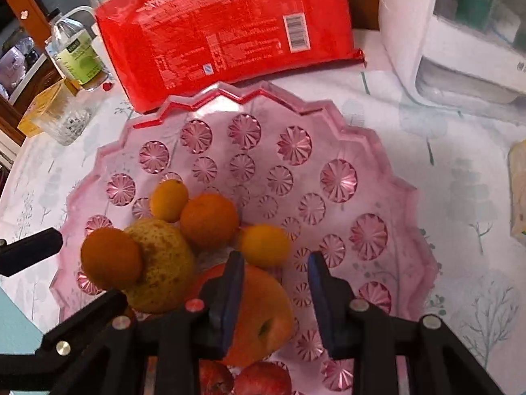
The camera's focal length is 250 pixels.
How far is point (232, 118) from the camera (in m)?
0.192
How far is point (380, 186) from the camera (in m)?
0.142
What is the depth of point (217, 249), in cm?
18.6
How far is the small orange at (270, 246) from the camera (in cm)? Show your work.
True span ~ 3.8 cm
Opposite edges: (238, 246), (291, 246)
Span in pixels = 291 - 238 = 53 px
Depth = focal length * true span / span in pixels = 250 * 3.8 / 53 = 17.9 cm
